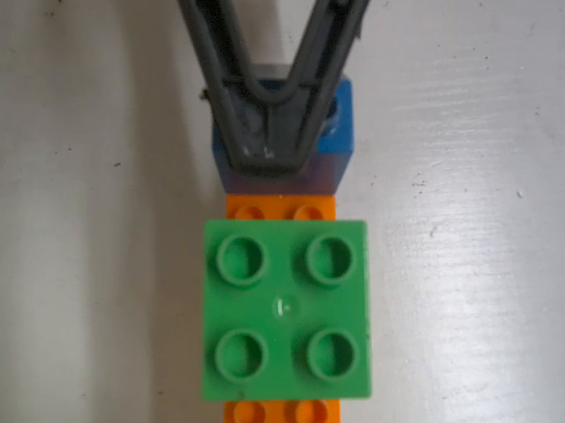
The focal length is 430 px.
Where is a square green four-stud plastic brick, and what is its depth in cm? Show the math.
Location: (288, 333)
Opposite edges: (203, 310), (367, 310)
Span in pixels = 367 - 203 = 164 px
Real span ≈ 3.2 cm
Depth = focal length · real span / span in pixels = 430 · 3.2 / 164 = 8.4 cm
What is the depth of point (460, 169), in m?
0.187
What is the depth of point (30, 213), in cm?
17.5
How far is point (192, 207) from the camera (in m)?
0.179
